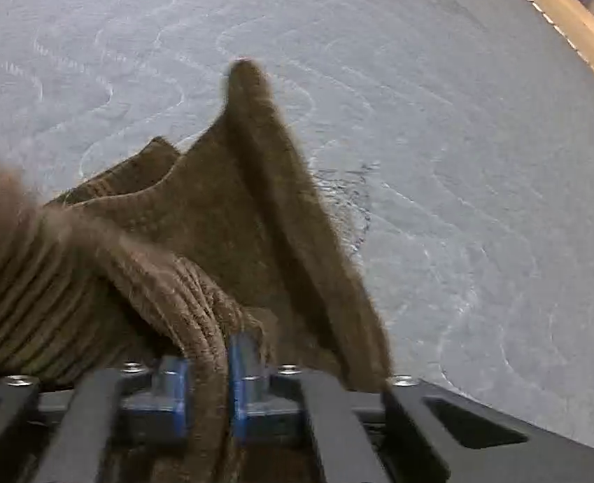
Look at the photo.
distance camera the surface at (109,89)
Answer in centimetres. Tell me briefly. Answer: Close to 36.5cm.
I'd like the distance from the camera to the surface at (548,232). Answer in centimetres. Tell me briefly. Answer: Around 41.1cm.
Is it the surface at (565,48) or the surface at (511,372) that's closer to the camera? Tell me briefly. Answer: The surface at (511,372).
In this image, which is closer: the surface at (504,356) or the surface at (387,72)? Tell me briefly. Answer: Going with the surface at (504,356).
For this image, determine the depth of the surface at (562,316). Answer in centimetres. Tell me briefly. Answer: 35.6cm, roughly.
